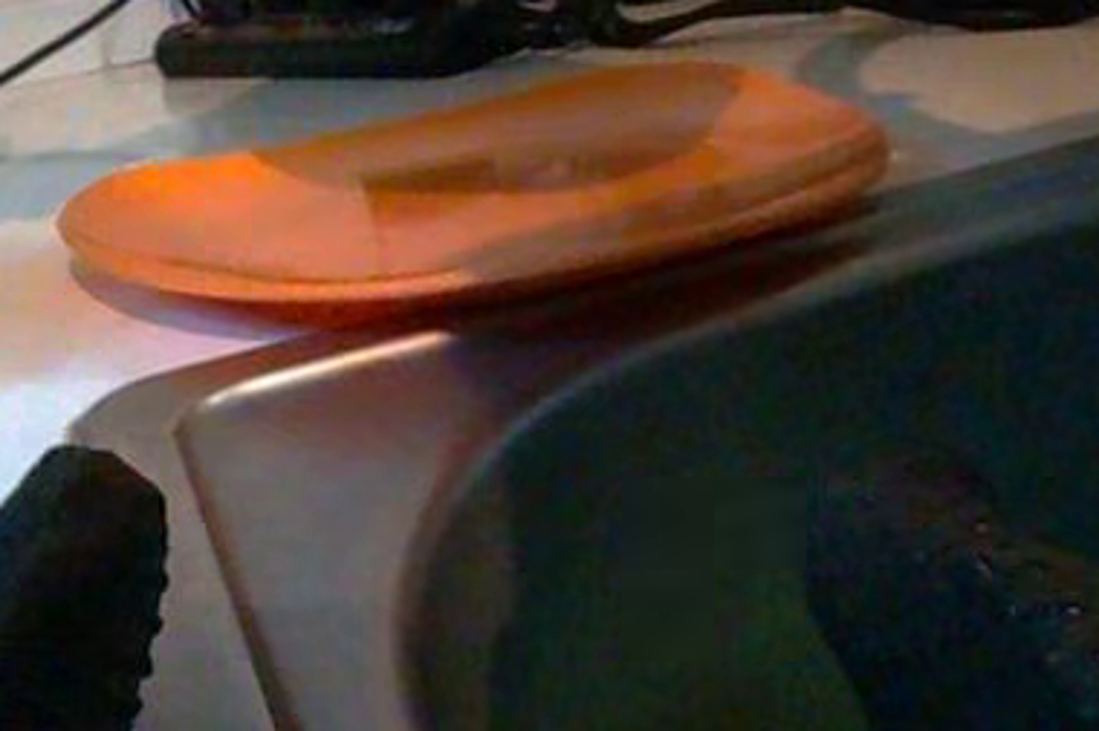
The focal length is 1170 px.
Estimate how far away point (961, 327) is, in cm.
28.2
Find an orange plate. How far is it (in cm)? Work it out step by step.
Location: (594, 171)
Endpoints: (113, 275), (866, 117)
Span in pixels = √((866 − 113)² + (275 − 117)²) = 769 px
Actual span ≈ 21.5 cm
Depth = focal length × actual span / span in pixels = 1170 × 21.5 / 769 = 32.7 cm
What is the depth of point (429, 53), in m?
0.564
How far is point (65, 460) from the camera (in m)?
0.098
